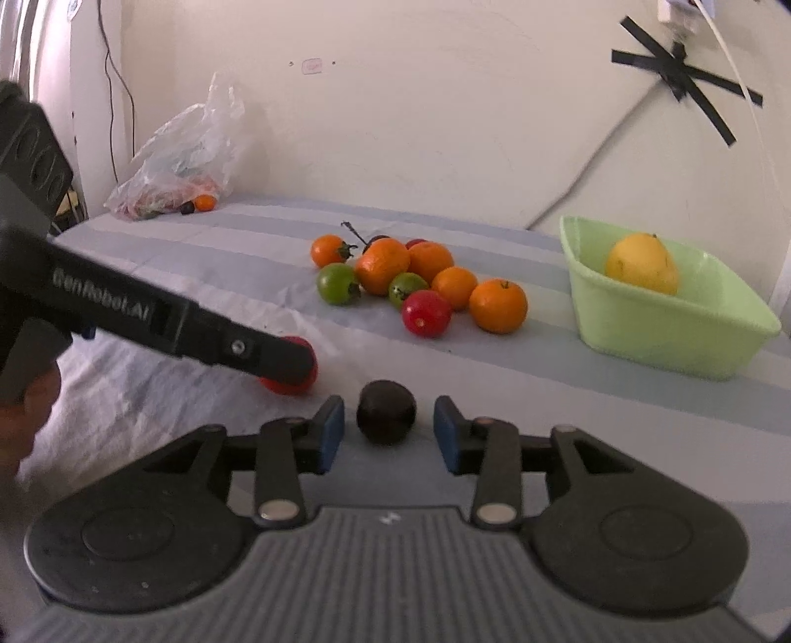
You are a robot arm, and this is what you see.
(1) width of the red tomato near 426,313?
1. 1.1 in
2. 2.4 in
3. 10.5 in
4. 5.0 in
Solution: 1. 1.1 in
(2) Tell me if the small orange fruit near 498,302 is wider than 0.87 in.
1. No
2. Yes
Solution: 2. Yes
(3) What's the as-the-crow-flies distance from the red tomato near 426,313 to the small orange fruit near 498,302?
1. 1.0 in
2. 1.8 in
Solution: 2. 1.8 in
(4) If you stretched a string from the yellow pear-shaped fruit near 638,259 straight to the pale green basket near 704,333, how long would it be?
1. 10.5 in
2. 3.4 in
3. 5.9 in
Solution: 2. 3.4 in
